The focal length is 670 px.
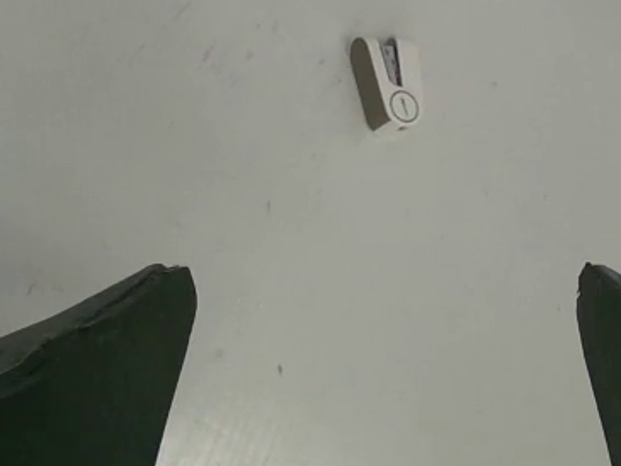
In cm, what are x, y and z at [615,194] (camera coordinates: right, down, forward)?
(23.9, -3.0, 50.0)

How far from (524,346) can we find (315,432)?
159 millimetres

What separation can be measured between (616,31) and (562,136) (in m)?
0.13

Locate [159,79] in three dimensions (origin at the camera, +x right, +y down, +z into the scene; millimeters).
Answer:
(-84, -86, 377)

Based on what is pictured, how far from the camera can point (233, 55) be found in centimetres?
39.6

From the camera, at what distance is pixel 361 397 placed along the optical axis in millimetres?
392

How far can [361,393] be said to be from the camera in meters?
0.39

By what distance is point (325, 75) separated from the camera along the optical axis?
417 mm

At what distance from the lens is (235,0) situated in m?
0.40

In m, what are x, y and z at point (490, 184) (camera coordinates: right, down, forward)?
(0.126, -0.034, 0.454)

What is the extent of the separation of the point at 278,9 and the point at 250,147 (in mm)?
93

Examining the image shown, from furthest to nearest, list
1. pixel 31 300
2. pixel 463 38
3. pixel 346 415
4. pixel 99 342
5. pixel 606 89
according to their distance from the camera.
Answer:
pixel 606 89 > pixel 463 38 > pixel 346 415 > pixel 31 300 > pixel 99 342

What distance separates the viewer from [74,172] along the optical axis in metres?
0.35

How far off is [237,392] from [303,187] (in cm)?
12.1

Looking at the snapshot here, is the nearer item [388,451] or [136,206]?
[136,206]

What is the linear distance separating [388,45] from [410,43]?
0.01 metres

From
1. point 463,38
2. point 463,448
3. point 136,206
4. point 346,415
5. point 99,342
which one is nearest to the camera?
point 99,342

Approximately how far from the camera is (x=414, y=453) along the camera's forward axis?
39.9cm

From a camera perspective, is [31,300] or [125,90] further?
[125,90]

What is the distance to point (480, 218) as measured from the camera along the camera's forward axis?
1.461 ft

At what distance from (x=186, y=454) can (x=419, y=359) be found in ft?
0.48

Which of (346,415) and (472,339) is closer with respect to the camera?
(346,415)

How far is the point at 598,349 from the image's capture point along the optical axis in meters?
0.13
